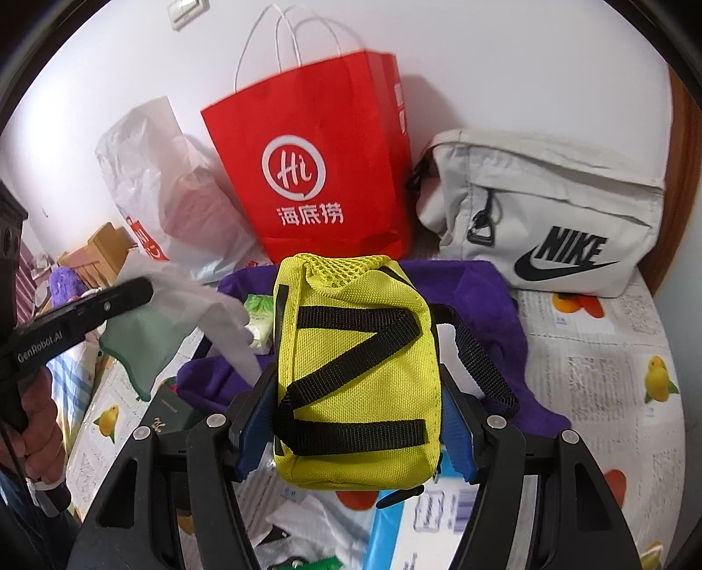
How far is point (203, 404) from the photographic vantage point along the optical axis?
0.747 ft

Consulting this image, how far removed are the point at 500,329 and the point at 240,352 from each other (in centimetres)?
22.2

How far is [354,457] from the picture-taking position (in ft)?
0.30

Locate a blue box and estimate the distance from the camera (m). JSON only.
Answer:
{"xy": [421, 522], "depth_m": 0.118}

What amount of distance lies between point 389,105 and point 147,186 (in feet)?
1.08

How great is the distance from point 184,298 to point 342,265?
11.4 centimetres

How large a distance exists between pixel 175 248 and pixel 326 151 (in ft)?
0.87

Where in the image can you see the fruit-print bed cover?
(614,373)

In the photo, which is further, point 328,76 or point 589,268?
point 589,268

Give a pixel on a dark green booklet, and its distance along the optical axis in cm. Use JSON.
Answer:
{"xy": [169, 417], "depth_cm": 19.4}

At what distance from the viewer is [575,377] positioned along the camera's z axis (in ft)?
0.67

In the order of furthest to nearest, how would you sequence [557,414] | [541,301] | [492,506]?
[541,301] → [557,414] → [492,506]

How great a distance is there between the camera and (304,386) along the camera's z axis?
9.8cm

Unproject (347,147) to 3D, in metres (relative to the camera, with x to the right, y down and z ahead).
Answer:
(-0.010, -0.156, 0.250)

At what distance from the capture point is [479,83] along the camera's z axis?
24.3cm

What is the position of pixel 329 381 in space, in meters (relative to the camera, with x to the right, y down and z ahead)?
(-0.011, 0.032, 0.099)

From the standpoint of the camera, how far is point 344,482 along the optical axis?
8.9cm

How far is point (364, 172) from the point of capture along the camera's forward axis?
26.6 centimetres

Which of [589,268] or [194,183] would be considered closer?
[589,268]

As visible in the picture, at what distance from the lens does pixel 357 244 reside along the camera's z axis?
34.0 cm
